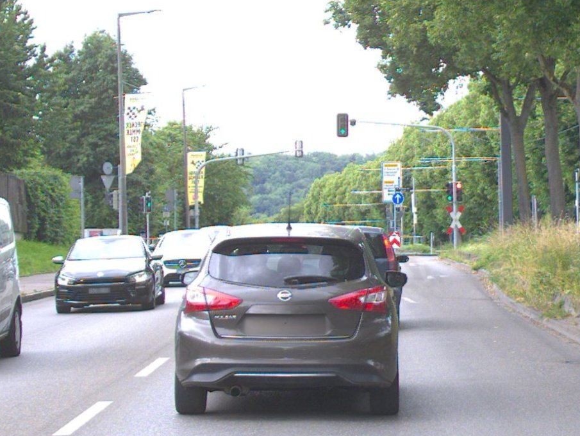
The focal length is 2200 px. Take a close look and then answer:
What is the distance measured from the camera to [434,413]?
17.8m

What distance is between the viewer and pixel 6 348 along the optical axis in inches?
945

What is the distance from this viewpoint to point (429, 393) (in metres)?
19.8

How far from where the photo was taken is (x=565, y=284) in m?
36.8

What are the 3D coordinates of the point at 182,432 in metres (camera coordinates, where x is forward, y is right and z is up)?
(16.22, -0.79, -1.57)

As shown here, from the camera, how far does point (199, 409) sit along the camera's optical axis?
55.5ft

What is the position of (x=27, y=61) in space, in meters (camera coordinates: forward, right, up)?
(79.02, -9.37, 5.53)

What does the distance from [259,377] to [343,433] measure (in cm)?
77

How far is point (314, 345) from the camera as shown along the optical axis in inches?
648

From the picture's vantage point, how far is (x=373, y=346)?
650 inches

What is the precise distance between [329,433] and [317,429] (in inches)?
7.1

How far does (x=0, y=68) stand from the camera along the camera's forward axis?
78.8 m

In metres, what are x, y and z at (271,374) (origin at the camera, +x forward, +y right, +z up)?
(16.37, -0.14, -1.15)

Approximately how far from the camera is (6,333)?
78.8ft
